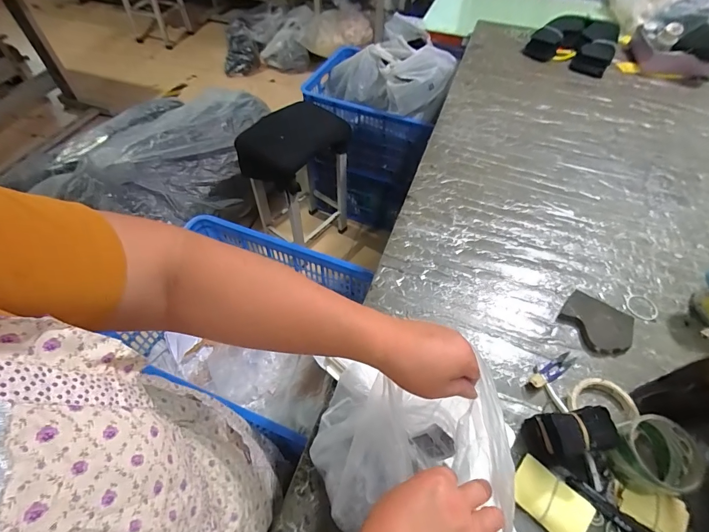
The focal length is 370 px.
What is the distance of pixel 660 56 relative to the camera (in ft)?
3.318

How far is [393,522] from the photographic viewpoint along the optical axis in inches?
12.22

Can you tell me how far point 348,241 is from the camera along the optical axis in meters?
1.770

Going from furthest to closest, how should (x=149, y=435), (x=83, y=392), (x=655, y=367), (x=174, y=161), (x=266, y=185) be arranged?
1. (x=266, y=185)
2. (x=174, y=161)
3. (x=655, y=367)
4. (x=149, y=435)
5. (x=83, y=392)

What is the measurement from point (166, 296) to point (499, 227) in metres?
0.634

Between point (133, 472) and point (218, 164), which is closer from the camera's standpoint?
point (133, 472)

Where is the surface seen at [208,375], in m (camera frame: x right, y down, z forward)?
(-0.388, 0.289, 0.981)

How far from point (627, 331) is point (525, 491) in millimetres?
307

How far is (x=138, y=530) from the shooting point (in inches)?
8.45

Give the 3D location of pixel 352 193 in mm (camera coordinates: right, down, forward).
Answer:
(-9, -323, 1645)

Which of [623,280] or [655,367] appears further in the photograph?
[623,280]

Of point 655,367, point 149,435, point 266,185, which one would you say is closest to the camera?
point 149,435

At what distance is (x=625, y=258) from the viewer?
70.8 cm

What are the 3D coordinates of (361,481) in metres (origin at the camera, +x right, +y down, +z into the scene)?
(0.008, 0.238, 0.407)

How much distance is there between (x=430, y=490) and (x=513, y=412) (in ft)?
0.882

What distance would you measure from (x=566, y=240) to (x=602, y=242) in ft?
0.235

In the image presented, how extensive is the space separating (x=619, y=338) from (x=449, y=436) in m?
0.361

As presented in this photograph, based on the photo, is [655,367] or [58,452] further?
[655,367]

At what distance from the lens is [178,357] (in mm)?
1005

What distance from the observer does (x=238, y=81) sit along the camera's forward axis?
97.69 inches

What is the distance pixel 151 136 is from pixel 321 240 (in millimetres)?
811

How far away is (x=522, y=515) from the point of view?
0.466 m

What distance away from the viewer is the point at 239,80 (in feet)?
8.076
